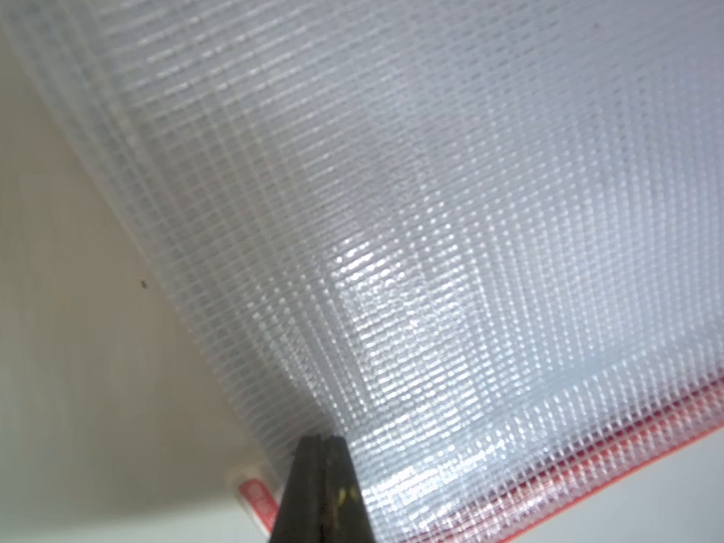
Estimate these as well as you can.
**Question:** How far is point 168,400 from where the picture was taken, in inches? Reply in plain English.
**Answer:** It's 3.2 inches away.

**Question:** Distance of the bag @ 476,212 from the lens, in inches? Reply in plain English.
**Answer:** Estimated at 3.3 inches.

**Question:** Depth difference? point 309,387 vs. point 172,19. [inches] Reply in plain English.
**Answer:** Estimated 1.3 inches.

**Question:** Report the depth value at point 32,159. [inches] Reply in plain English.
**Answer:** Approximately 2.2 inches.

